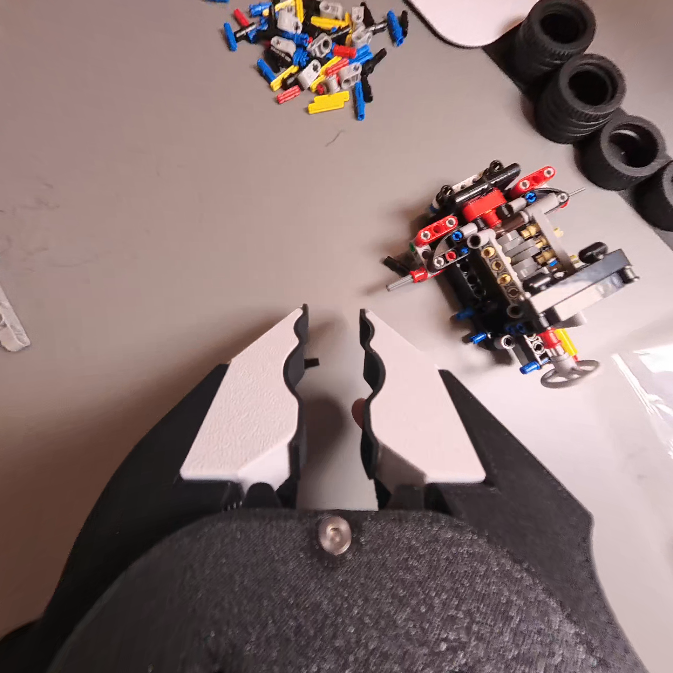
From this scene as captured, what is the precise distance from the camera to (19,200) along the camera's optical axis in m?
0.175

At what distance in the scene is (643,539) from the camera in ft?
0.525

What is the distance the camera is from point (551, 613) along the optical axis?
0.135 ft

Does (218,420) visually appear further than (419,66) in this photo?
No

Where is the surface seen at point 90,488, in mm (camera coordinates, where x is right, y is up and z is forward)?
(-136, -84, 157)

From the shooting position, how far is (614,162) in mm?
172

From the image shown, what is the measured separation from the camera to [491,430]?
7.3cm

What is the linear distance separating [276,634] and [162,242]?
0.195 meters

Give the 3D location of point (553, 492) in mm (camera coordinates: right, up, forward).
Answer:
(46, -33, 60)

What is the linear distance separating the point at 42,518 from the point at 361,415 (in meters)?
0.184

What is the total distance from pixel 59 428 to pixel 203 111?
213 millimetres

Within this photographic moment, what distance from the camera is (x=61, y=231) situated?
174 millimetres

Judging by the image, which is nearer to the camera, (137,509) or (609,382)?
(137,509)

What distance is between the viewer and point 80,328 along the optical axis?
0.167 metres

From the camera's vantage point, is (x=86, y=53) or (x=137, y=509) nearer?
(x=137, y=509)

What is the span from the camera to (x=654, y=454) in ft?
0.544

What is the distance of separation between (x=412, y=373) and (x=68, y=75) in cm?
28.9

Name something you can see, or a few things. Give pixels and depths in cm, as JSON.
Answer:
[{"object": "half-built lego model", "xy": [509, 262], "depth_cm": 14.8}]
